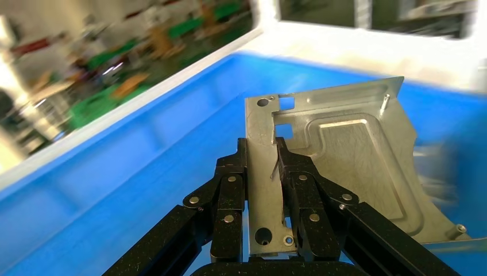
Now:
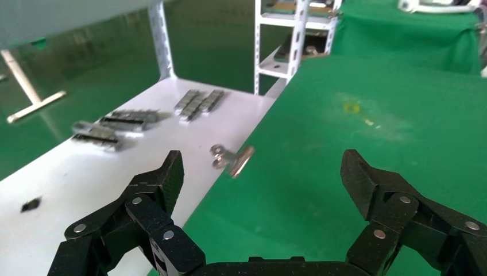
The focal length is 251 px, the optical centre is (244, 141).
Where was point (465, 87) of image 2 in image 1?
out of view
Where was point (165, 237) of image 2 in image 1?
on the gripper
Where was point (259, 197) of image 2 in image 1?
out of view
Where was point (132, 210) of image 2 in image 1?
on the gripper
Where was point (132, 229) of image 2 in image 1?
on the gripper
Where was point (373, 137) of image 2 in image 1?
out of view
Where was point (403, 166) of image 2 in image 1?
out of view
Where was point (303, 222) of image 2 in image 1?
out of view
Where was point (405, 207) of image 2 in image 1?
on the gripper
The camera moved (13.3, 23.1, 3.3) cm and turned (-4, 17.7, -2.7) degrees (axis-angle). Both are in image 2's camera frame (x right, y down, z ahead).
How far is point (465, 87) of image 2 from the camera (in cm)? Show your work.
Same point in image 1: out of view, so can't triangulate
Depth by eye ≈ 58.1 cm
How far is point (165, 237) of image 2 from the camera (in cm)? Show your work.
Same point in image 1: it moves with the camera, so can't triangulate
Depth by eye ≈ 8.8 cm
